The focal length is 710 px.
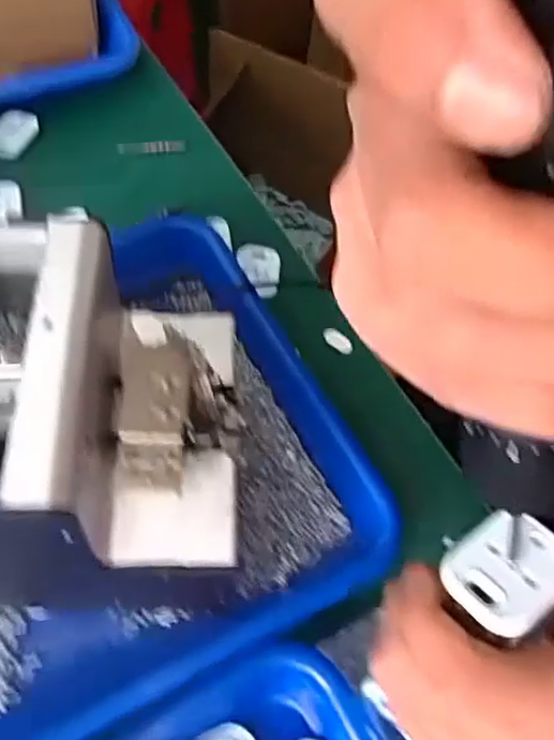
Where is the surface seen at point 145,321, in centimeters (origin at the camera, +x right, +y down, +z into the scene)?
(-6.3, -2.3, 33.8)

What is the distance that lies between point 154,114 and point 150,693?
39.5 centimetres

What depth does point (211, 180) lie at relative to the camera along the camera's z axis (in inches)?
20.22

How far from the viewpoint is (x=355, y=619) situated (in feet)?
1.187

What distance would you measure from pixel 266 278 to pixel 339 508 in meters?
0.159

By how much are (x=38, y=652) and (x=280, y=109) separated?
2.854 feet

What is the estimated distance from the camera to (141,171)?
1.677 feet

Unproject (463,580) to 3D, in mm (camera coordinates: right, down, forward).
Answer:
(59, 67, 232)

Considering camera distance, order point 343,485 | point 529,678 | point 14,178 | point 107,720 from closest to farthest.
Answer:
1. point 529,678
2. point 107,720
3. point 343,485
4. point 14,178

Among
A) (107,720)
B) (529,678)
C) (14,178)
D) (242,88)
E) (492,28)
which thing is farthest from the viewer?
(242,88)

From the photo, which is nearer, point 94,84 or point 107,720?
point 107,720

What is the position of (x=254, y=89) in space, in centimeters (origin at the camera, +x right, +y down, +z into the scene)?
(-3.3, -40.6, 101.9)

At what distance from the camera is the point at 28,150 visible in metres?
0.500

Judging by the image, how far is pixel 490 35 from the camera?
99mm

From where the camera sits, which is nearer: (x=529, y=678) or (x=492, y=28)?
(x=492, y=28)

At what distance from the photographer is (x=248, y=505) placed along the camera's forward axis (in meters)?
0.384

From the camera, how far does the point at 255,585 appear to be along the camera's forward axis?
0.364m

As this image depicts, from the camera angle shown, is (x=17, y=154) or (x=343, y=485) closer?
(x=343, y=485)

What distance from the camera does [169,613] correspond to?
353mm

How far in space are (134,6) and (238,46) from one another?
308 mm

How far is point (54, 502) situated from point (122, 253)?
0.244 meters

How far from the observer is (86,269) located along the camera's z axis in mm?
281

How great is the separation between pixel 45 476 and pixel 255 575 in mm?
164
